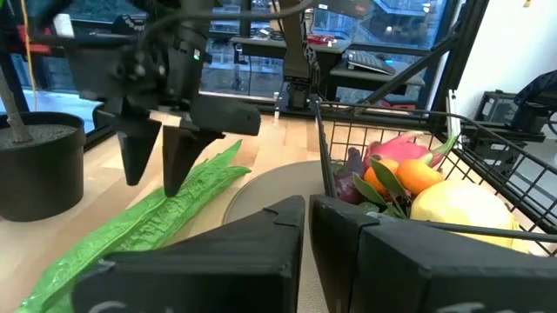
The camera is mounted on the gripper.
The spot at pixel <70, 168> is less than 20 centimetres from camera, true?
nope

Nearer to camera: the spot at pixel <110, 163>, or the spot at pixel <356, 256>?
spot at pixel <356, 256>

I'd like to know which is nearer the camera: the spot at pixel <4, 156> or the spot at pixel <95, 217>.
spot at pixel <4, 156>

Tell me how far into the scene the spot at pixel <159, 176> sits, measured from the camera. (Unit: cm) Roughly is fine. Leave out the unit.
49

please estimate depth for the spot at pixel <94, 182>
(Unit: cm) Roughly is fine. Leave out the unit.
45

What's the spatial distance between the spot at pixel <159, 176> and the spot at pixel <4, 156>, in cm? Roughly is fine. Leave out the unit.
21

